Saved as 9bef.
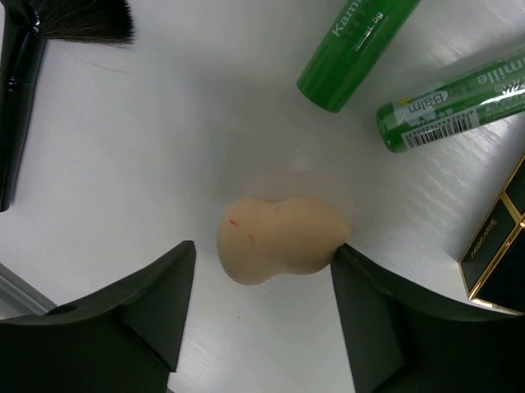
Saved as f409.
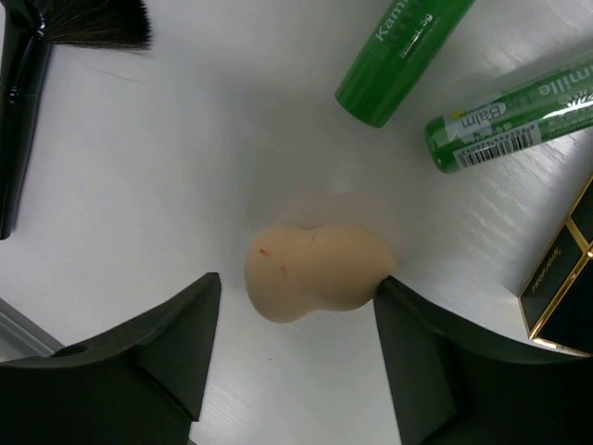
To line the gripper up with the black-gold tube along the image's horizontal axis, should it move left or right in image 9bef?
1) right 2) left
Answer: 1
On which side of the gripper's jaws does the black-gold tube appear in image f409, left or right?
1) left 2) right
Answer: 2
